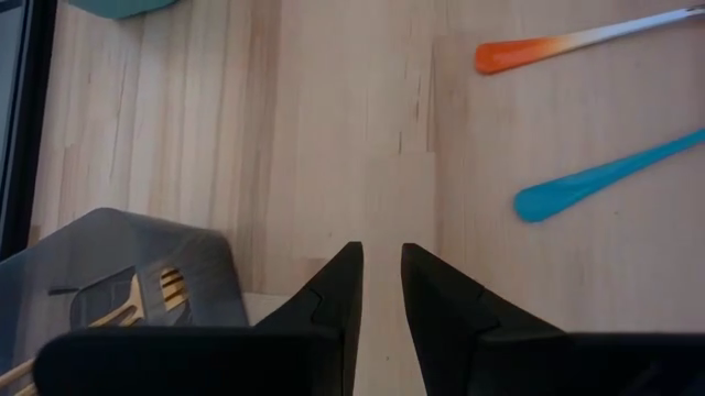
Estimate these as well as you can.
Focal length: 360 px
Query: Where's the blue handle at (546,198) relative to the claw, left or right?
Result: right
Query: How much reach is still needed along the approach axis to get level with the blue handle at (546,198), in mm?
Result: 78 millimeters
